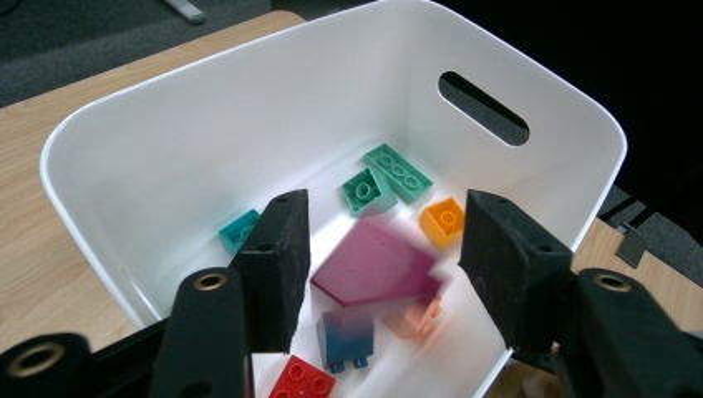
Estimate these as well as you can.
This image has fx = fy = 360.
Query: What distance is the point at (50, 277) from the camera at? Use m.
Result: 0.242 m
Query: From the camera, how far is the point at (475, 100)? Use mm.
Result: 1394 mm
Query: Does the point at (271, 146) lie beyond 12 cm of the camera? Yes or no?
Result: Yes
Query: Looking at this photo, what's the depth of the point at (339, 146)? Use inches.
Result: 13.1 in
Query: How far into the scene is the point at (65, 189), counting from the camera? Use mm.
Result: 132 mm
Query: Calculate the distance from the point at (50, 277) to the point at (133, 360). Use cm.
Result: 24.8 cm
